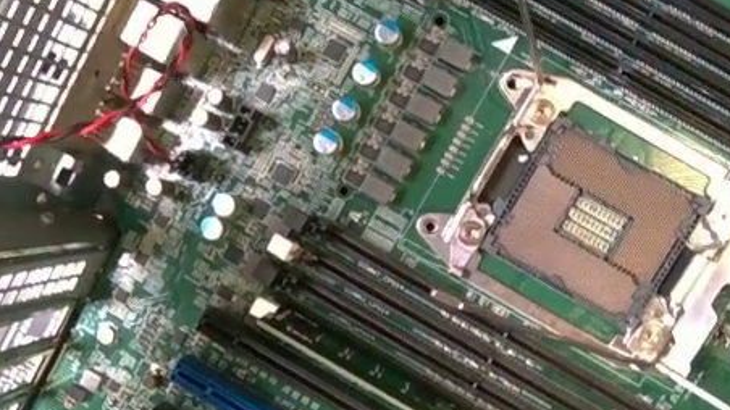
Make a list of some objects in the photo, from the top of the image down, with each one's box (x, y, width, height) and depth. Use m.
1. cylindrical capacitor: [373, 18, 29, 30]; 0.208 m
2. cylindrical capacitor: [350, 58, 31, 29]; 0.209 m
3. cylindrical capacitor: [331, 95, 29, 28]; 0.211 m
4. cylindrical capacitor: [313, 128, 29, 27]; 0.212 m

